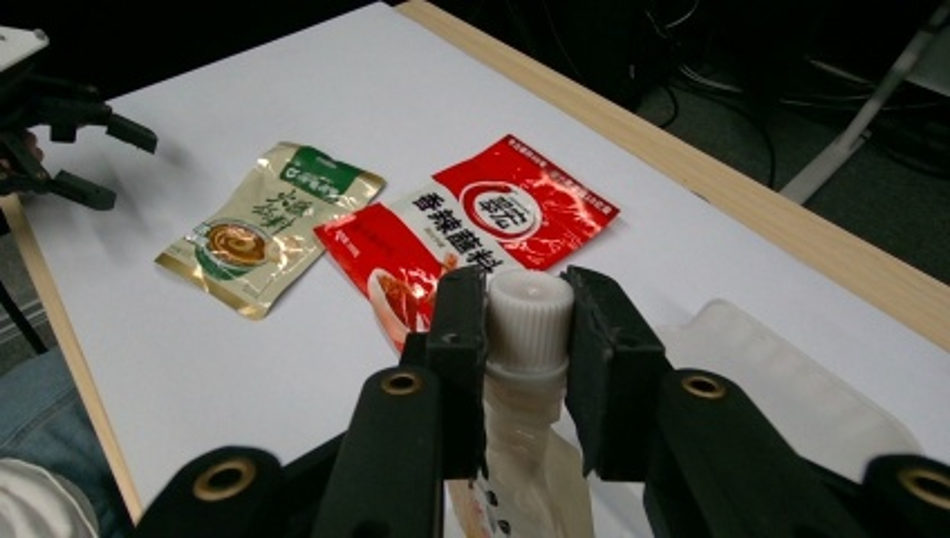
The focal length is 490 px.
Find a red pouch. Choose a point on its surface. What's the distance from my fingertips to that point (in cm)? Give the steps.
Where the fingertips would meet: pixel (513, 297), depth ≈ 11.2 cm
Red pouch: pixel (503, 216), depth ≈ 44.6 cm
Forward = object depth − fingertip depth = 44.6 − 11.2 = 33.4 cm
Right of the fingertips ≈ 1.7 cm
Down from the fingertips ≈ -5.5 cm
Total distance = √(forward² + right² + down²) = √(33.4² + 1.7² + (-5.5)²) = 33.9 cm
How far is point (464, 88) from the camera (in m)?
0.58
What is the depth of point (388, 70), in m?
0.61
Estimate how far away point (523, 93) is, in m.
0.57
